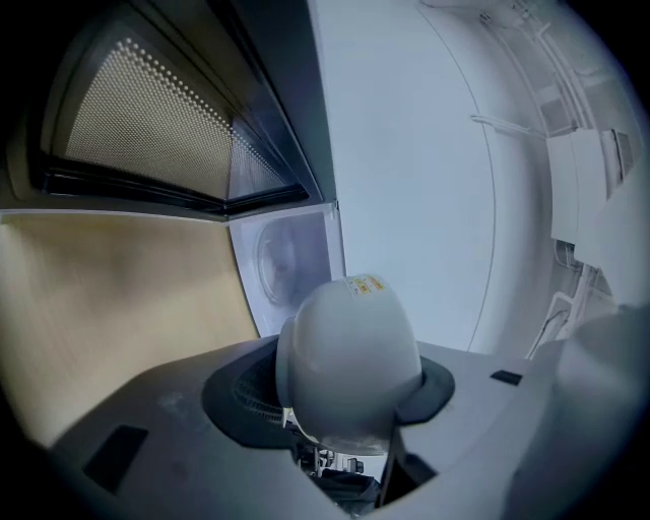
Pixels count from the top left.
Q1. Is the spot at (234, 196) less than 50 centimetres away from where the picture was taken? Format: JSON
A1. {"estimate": true}

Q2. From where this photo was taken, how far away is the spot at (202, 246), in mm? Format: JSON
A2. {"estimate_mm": 229}

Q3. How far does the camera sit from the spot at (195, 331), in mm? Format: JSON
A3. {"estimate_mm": 187}

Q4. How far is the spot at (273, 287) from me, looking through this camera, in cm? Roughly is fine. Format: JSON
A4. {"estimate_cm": 38}

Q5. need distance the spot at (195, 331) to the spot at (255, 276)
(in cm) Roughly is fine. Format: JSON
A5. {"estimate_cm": 16}

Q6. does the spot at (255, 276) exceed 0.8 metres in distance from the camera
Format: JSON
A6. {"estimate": false}

